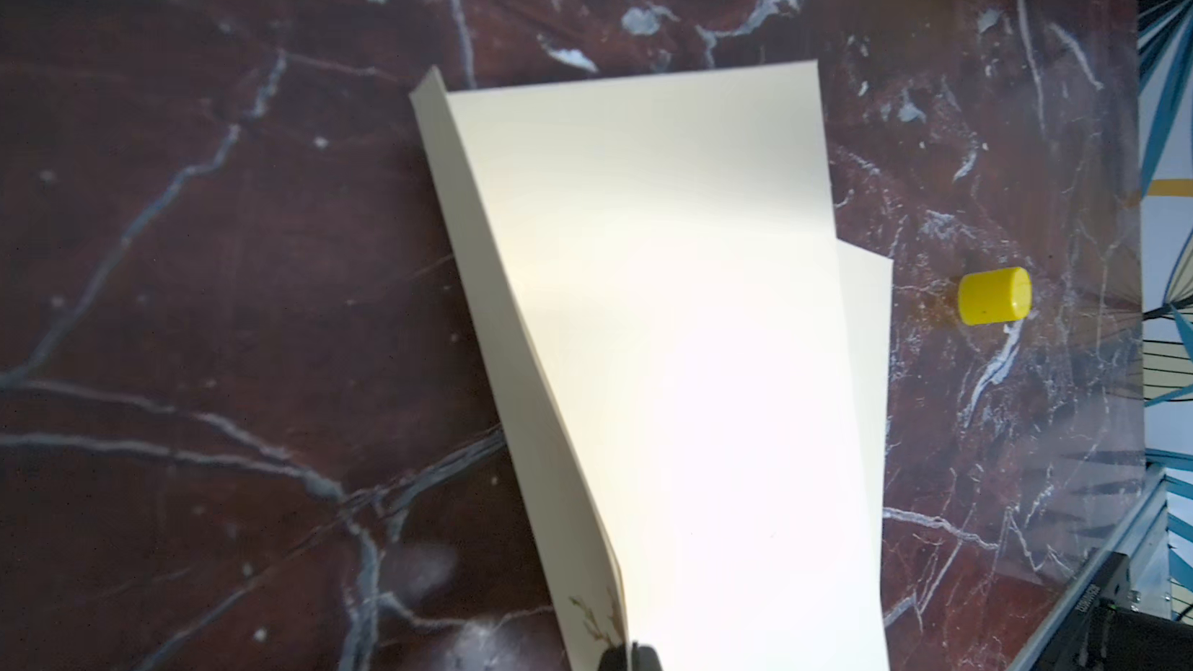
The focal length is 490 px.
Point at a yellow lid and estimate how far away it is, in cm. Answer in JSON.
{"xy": [996, 295], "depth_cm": 24.5}
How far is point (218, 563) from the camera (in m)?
0.090
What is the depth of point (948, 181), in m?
0.252
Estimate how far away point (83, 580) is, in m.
0.080
